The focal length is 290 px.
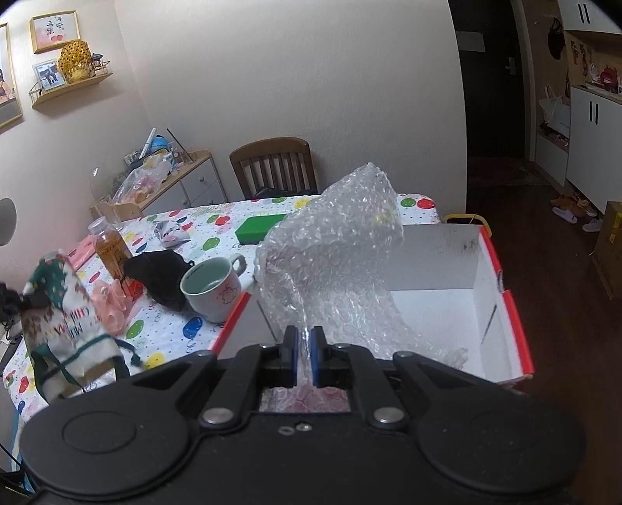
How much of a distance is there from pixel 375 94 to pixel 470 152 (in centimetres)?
182.5

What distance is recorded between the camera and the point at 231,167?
1.399m

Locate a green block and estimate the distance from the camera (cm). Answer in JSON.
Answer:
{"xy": [258, 227], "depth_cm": 56.6}

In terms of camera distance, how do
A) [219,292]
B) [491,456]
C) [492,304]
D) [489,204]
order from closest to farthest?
[491,456]
[492,304]
[219,292]
[489,204]

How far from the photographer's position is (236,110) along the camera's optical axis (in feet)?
3.917

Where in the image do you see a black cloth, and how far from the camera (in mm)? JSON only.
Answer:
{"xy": [159, 276], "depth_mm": 485}

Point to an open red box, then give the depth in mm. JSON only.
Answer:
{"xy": [509, 303], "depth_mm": 204}

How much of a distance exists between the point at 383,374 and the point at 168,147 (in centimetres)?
150.9

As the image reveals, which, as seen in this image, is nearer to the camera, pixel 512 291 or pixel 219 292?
pixel 219 292

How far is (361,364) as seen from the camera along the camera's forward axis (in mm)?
91

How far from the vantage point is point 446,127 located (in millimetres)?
1034

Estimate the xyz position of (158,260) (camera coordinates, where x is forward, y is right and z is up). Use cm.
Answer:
(50.0, -27.7, 1.0)

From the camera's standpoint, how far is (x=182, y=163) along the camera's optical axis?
129.1cm

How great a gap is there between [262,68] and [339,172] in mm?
602

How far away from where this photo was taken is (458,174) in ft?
3.763

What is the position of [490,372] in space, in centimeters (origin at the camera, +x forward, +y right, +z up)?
(23.6, 18.8, -10.9)

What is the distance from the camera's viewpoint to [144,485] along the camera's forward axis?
0.112ft

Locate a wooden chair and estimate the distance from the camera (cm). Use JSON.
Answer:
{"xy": [274, 166], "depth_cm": 133.4}

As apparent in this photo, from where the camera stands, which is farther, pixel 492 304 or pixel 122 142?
pixel 122 142

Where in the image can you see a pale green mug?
(212, 287)

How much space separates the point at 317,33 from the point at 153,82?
2.866 ft

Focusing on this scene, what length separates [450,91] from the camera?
927 millimetres
